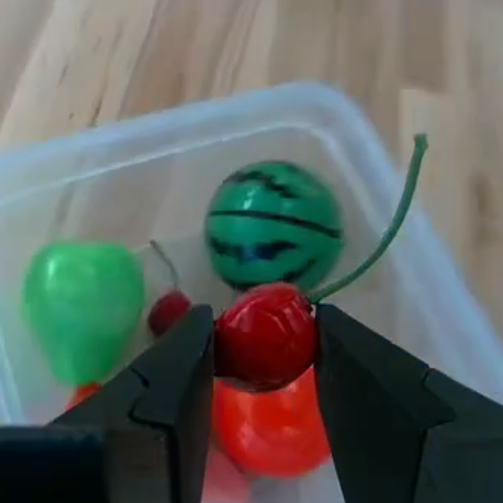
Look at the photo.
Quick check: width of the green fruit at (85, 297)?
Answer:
Close to 0.047 m.
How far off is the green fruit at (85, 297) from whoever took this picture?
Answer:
0.182 m.
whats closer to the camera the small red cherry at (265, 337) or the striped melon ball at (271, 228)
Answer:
The closer one is the small red cherry.
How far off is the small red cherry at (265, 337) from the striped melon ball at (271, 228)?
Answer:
I get 0.098 m.
